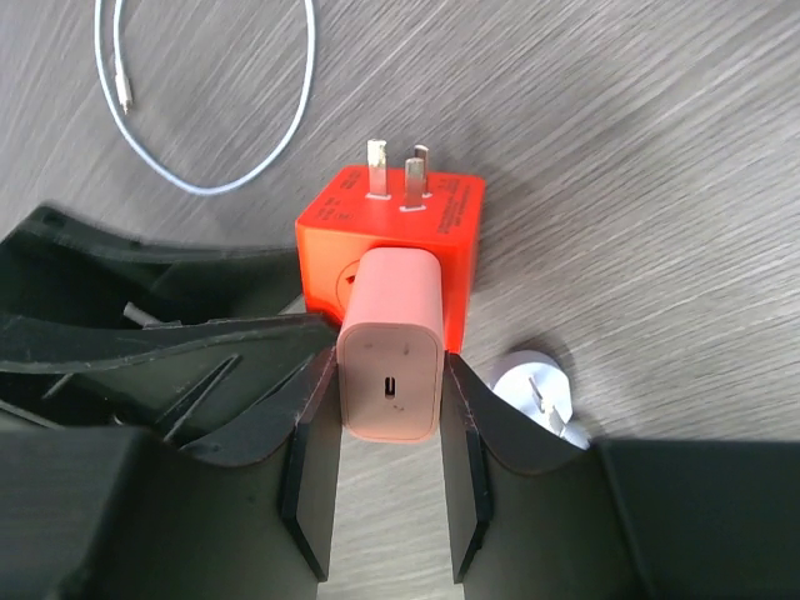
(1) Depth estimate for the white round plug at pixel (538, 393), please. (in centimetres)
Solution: 20.5 cm
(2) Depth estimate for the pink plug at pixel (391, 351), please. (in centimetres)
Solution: 12.7 cm
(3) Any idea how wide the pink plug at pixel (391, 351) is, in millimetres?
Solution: 28 mm
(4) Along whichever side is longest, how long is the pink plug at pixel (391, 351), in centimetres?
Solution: 5.8 cm
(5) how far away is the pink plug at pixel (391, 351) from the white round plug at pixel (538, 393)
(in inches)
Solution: 4.0 in
